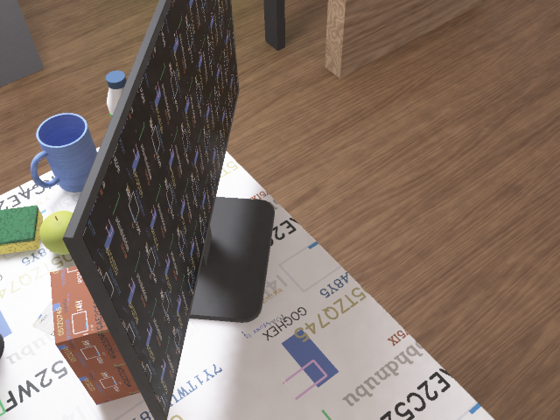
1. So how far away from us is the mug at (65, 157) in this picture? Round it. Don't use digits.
Ninety-four centimetres.
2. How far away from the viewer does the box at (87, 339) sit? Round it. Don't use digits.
Sixty-five centimetres.
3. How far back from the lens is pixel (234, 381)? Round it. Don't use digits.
Seventy-nine centimetres.
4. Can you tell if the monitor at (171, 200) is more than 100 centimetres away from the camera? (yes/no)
No.
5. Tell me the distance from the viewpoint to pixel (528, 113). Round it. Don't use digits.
Two hundred two centimetres.
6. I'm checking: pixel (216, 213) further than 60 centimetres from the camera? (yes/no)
Yes.
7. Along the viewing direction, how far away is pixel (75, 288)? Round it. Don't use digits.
Sixty-eight centimetres.
